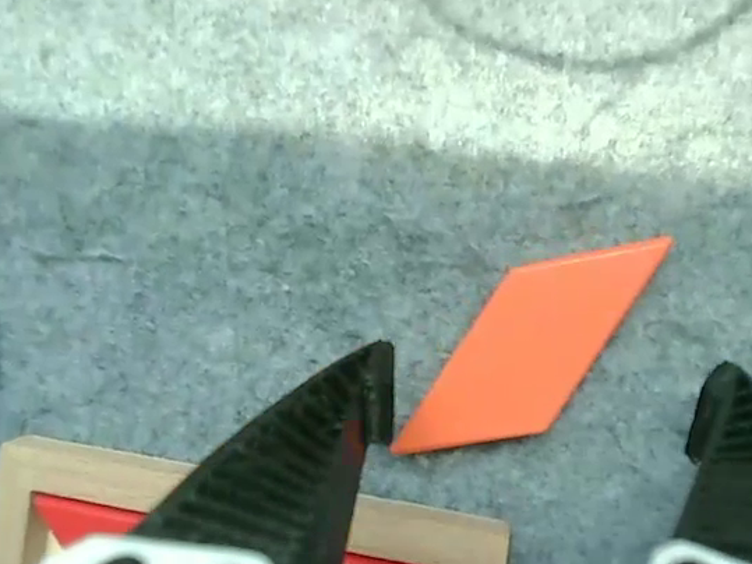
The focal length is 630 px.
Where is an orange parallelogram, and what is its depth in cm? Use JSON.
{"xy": [539, 341], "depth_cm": 13.3}
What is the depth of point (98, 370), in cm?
15.7
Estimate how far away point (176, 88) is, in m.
0.158
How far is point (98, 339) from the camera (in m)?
0.158
